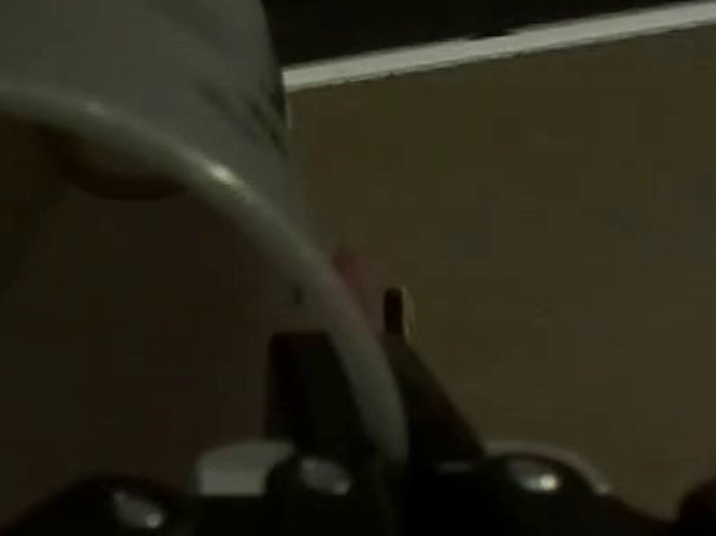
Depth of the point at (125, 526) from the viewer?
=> 4.5 in
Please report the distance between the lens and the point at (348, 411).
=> 5.7 in
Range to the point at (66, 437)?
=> 9.0 in
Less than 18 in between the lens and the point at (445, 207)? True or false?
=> False
